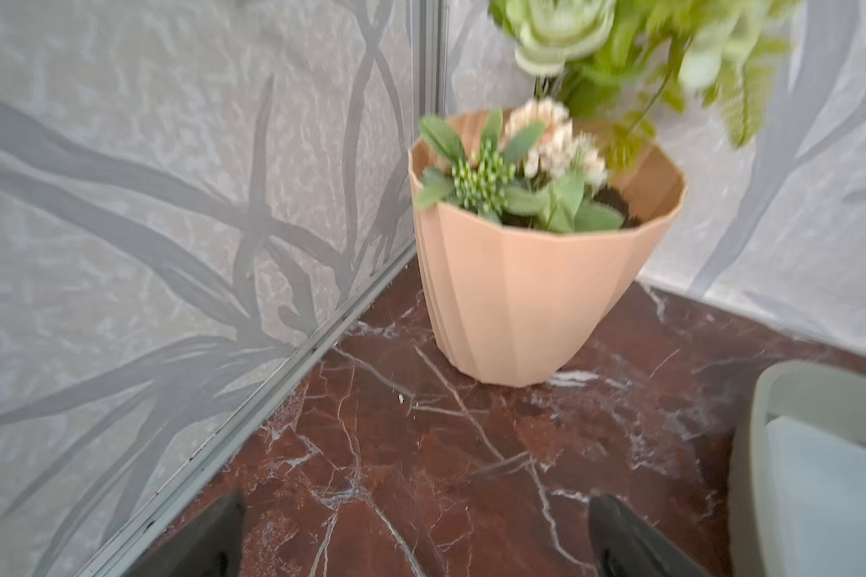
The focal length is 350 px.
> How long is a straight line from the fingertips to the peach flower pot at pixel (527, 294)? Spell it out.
seventeen centimetres
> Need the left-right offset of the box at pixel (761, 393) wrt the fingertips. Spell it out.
twenty-seven centimetres to the right
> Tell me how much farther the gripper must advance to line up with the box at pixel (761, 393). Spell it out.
fifteen centimetres
